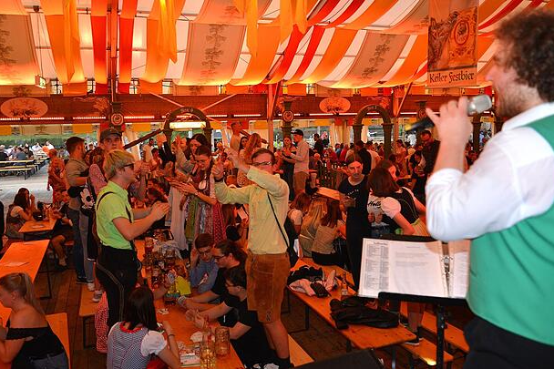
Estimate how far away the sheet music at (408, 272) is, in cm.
182.1
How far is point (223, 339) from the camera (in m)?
3.047
